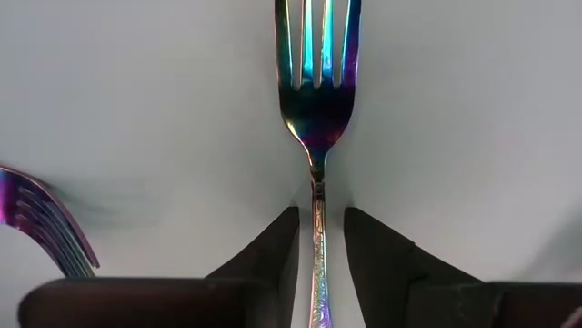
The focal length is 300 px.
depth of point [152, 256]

Approx. 12.6cm.

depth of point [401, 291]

Approx. 6.2cm.

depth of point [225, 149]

Approx. 10.6cm.

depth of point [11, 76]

Approx. 9.9cm.

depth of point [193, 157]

Approx. 10.8cm.

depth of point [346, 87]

Approx. 9.4cm.

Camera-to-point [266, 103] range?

Approx. 9.9cm.

